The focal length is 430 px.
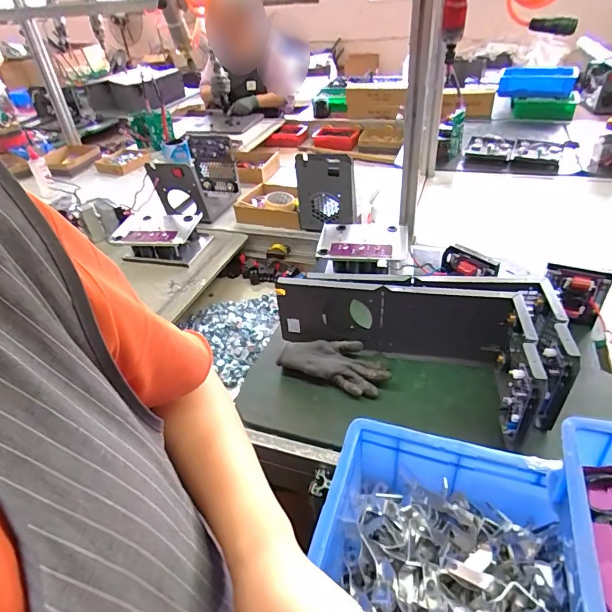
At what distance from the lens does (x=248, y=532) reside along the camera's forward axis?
0.271 meters

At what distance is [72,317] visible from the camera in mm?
228

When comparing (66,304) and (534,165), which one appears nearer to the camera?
(66,304)

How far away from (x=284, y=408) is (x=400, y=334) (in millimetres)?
242

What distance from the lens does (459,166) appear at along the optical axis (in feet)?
4.740

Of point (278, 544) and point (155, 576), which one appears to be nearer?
point (155, 576)

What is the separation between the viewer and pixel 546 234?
1.468 m

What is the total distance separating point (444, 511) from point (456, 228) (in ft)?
4.285

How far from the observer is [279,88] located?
2.392 metres

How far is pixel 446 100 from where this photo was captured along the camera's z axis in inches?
74.88

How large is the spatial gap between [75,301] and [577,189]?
4.932 feet

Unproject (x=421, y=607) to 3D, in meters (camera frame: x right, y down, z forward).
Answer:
(0.116, 0.304, 0.431)

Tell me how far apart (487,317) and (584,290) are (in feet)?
0.677

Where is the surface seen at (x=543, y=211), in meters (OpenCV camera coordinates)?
(0.796, -0.316, 1.435)

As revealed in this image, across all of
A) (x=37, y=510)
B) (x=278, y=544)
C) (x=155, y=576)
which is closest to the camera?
(x=37, y=510)

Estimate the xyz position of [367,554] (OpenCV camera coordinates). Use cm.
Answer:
(6.6, 26.6, 45.7)

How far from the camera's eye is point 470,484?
48.0cm

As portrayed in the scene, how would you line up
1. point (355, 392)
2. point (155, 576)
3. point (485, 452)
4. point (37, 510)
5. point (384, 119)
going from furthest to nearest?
point (384, 119)
point (355, 392)
point (485, 452)
point (155, 576)
point (37, 510)

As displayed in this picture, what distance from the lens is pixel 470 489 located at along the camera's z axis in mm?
486

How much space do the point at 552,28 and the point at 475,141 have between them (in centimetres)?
88.7

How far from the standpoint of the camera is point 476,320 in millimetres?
699

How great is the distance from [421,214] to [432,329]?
949 mm

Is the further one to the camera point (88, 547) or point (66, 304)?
point (66, 304)
